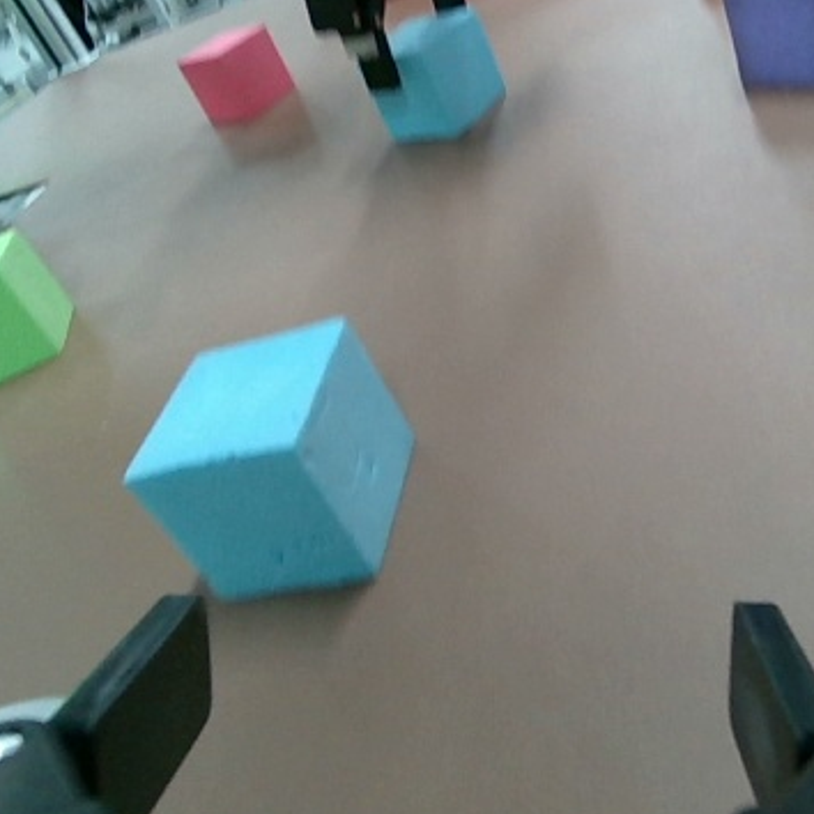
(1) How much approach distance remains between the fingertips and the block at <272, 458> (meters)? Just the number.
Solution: 0.090
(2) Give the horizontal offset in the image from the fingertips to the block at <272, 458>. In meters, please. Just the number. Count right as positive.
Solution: -0.063
